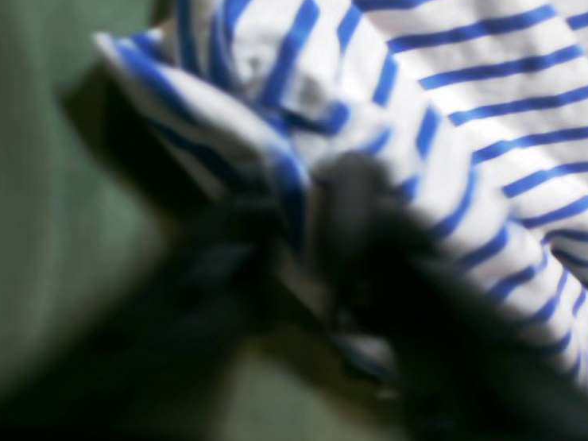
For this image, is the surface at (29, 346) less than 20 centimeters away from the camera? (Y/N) Y.
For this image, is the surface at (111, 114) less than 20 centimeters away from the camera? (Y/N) Y.
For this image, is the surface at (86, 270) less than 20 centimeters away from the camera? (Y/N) Y.
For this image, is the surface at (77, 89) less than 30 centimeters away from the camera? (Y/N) Y.
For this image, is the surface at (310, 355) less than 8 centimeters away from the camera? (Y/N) N.
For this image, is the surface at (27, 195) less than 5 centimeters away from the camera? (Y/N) N.
